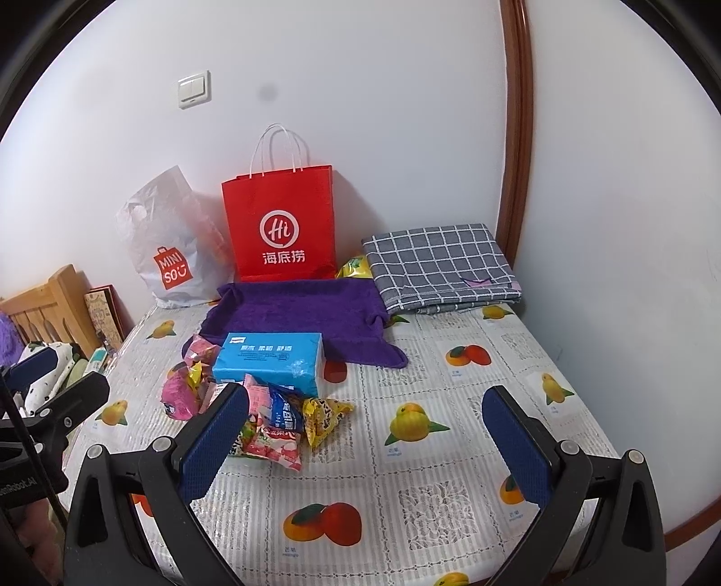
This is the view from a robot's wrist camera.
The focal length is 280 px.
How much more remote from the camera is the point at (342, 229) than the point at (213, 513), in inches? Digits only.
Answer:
18.2
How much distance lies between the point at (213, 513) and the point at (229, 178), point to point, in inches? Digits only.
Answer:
26.3
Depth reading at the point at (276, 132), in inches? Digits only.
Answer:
20.5
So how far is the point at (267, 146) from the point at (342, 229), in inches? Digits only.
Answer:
11.1
